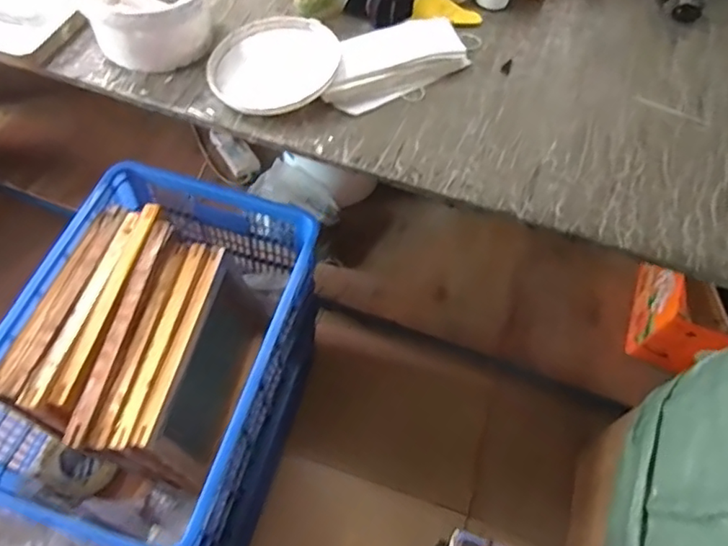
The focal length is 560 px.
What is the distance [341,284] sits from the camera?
139.2 centimetres

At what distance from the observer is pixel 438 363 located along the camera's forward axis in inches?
57.00

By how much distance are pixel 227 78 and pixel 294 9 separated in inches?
9.50

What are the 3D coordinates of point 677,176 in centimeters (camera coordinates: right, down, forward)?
(48.1, -14.9, 88.9)

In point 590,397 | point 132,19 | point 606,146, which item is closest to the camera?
point 132,19

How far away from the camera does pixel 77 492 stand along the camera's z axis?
3.244ft

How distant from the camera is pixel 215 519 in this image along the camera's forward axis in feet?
2.821

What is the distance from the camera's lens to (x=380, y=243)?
57.07 inches

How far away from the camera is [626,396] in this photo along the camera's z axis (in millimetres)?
1273

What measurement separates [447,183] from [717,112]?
49.8cm

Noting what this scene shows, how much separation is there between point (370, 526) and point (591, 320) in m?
0.731

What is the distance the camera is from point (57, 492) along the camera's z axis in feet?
3.186

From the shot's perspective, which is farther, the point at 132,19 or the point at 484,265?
the point at 484,265

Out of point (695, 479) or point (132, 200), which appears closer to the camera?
point (695, 479)

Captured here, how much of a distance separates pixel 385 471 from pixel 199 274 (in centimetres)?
73.9

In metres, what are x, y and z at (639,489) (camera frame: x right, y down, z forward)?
(0.461, 0.363, 0.968)

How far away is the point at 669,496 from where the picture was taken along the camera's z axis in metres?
0.925

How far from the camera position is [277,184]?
1.431 meters

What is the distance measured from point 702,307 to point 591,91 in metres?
0.515

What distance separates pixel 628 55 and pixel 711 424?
0.646 meters

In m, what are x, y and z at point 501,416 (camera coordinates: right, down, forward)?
(0.331, 0.348, 1.384)

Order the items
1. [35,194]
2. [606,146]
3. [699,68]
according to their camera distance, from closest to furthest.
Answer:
[606,146], [699,68], [35,194]

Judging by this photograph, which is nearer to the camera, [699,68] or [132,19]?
[132,19]
